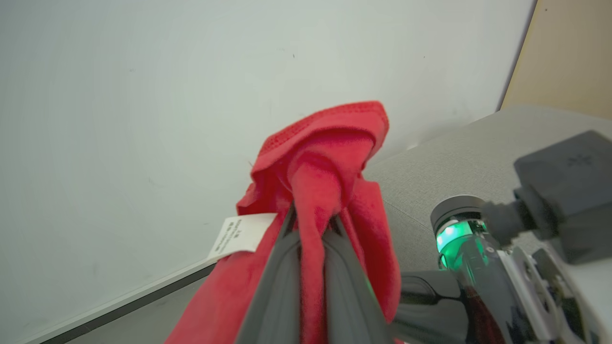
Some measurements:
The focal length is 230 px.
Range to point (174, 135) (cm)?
53.5 centimeters or so.

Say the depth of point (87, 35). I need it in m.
Approximately 0.383 meters.

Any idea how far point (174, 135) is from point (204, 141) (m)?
Straight line: 0.067 meters.

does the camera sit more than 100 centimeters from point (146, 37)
No

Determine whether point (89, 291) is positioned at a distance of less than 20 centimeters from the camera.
No

